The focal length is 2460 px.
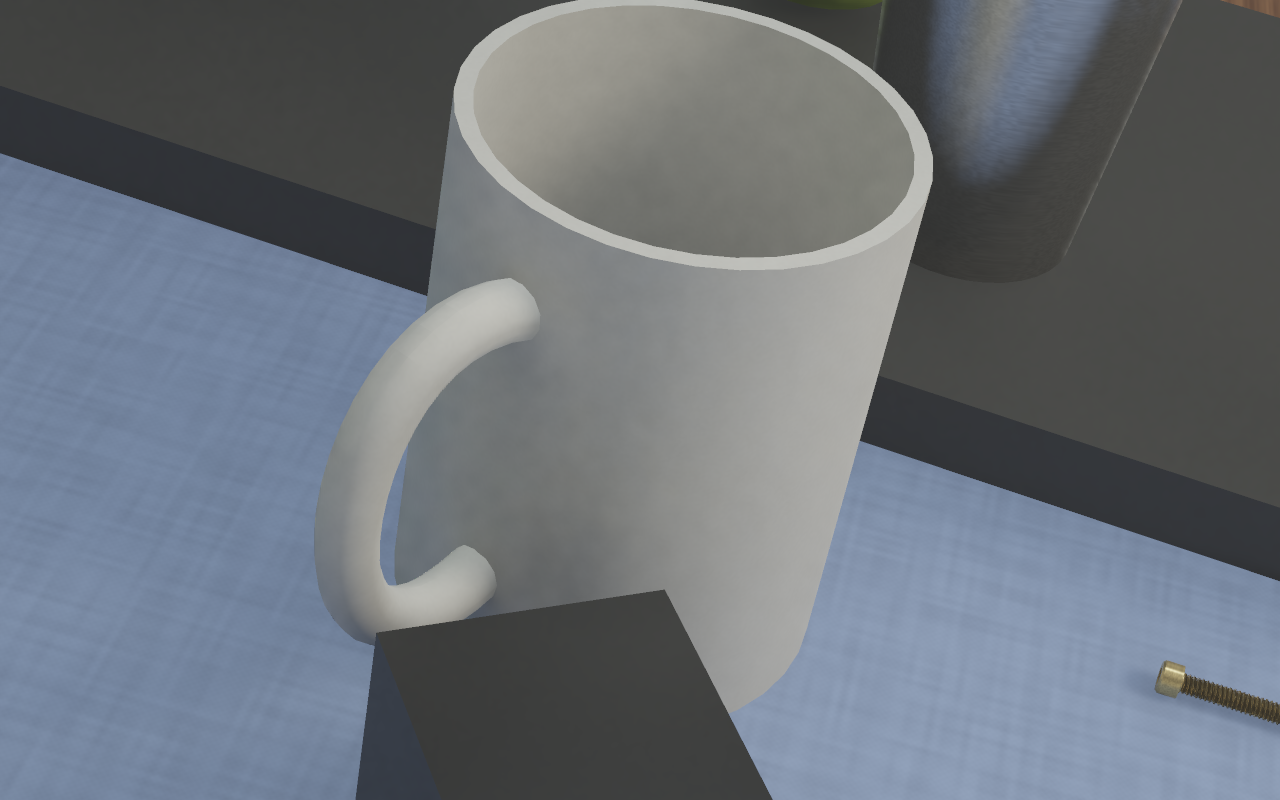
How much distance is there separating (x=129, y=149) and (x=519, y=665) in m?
0.194

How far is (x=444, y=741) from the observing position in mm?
343

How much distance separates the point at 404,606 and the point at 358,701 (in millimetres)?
33

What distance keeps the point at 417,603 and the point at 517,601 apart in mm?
19

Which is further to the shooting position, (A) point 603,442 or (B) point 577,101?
(B) point 577,101

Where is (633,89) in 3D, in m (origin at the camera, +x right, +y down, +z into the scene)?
(-0.001, -0.053, 0.421)

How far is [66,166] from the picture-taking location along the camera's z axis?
0.513m

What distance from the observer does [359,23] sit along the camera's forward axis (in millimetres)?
547

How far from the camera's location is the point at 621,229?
44.0 centimetres

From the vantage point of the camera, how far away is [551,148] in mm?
422

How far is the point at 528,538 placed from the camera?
395mm

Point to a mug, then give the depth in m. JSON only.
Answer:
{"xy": [631, 346], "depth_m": 0.366}

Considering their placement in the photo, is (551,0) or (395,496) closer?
(395,496)

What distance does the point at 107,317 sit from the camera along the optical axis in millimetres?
481

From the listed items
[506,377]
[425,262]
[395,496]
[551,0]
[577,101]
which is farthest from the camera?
[551,0]

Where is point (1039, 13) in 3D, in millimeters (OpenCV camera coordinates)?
(75, -72, 460)

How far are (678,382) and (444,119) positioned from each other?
6.71 inches

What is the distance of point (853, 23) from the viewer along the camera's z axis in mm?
581
